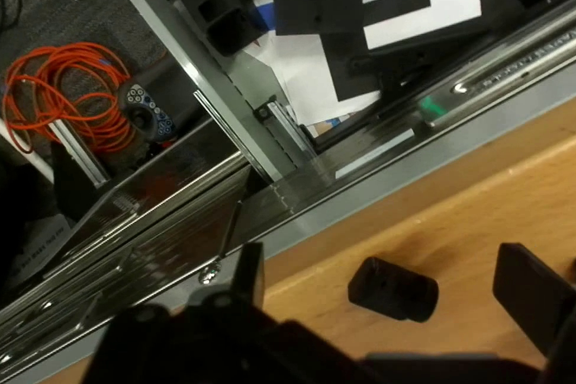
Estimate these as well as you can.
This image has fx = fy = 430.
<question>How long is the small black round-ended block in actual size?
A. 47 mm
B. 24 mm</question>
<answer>A</answer>
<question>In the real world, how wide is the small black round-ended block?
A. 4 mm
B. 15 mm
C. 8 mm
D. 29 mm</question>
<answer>D</answer>
